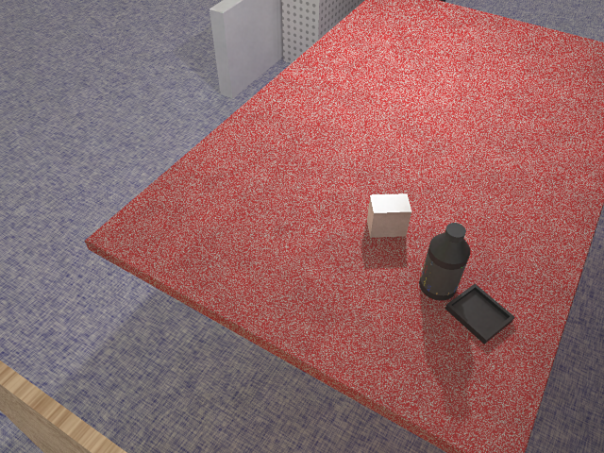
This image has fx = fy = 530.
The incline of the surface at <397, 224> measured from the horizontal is 90°.
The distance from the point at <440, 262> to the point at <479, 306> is 123 millimetres.
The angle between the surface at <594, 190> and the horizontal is 0°.
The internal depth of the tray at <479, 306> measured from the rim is 8 millimetres.
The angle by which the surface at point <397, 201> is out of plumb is 90°.
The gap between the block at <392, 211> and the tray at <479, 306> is 155 millimetres.
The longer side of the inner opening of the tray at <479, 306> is 73 millimetres.
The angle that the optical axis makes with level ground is 48°.
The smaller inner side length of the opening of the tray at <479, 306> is 60 millimetres.
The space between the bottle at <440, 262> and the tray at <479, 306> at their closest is 9 millimetres.
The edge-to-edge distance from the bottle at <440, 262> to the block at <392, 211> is 87 millimetres.
